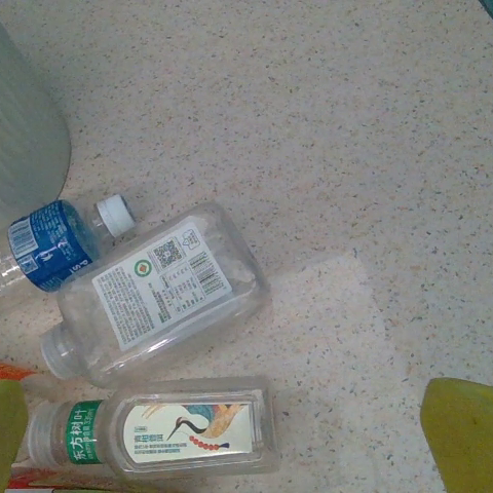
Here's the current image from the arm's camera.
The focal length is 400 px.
Prompt: Tell me if the white-labelled bottle @ (188,277) would slide into a 170 mm opening without touching the sides.
Response: Yep

Prompt: From this vantage point, how far off is the white-labelled bottle @ (188,277) (mm)?
Response: Approximately 276 mm.

Prompt: What's your best estimate of how long the white-labelled bottle @ (188,277) is (mm)?
Response: Probably 161 mm.

Prompt: Give the 3D distance separating the blue-labelled bottle @ (53,241) and the white-labelled bottle @ (188,277). Measure in mm.
Response: I get 104 mm.

